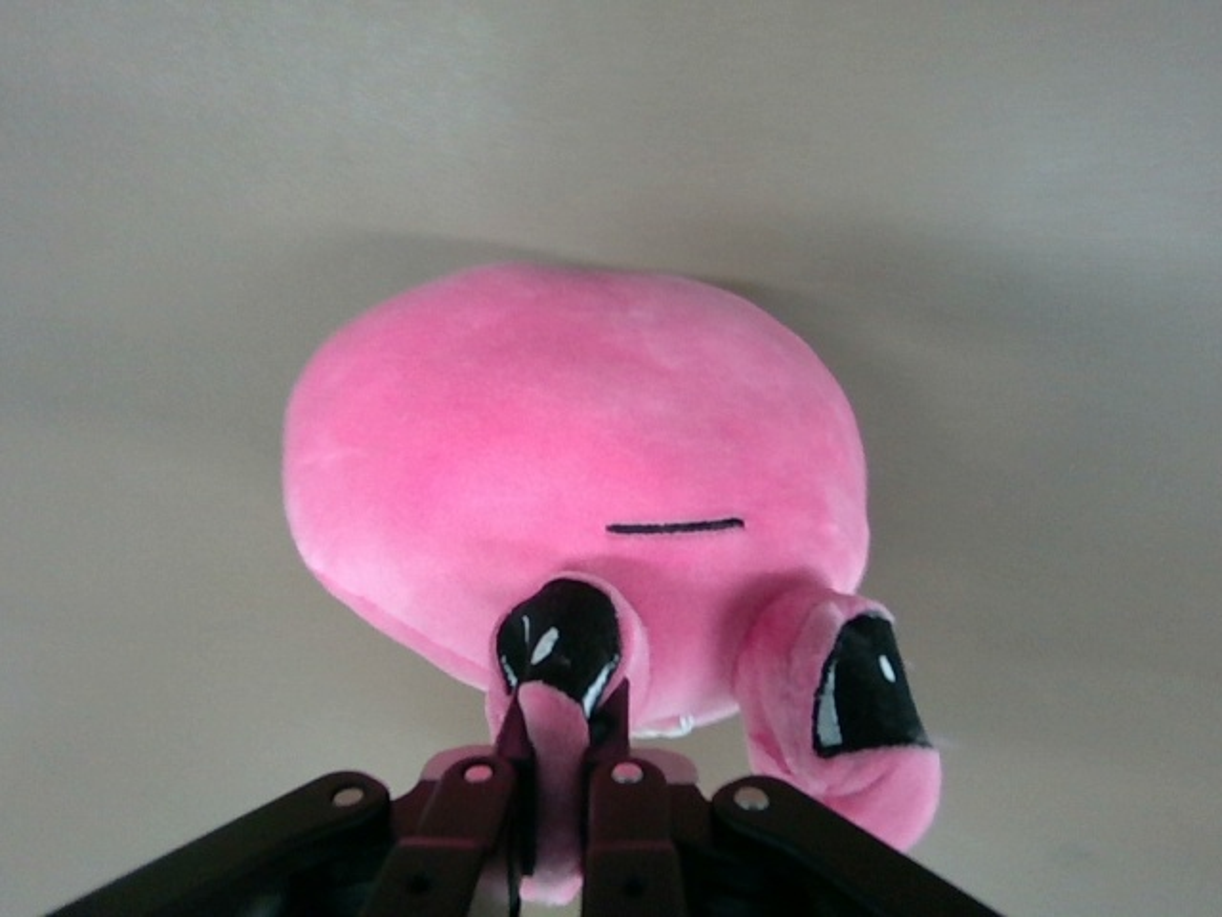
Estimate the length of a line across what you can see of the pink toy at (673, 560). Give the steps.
Physical size ≈ 15.9 cm
Opposite edges: (386, 632), (864, 514)
Apparent size = √((864 - 386)² + (632 - 514)²) = 492 px
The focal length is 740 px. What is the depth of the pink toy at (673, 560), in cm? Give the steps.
Depth = focal length × physical size / apparent size = 740 × 15.9 / 492 = 23.9 cm
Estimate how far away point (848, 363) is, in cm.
34.9
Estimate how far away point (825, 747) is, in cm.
15.0
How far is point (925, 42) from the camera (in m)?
0.298
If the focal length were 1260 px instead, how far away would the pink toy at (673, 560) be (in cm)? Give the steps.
Depth = focal length × physical size / apparent size = 1260 × 15.9 / 492 = 40.7 cm
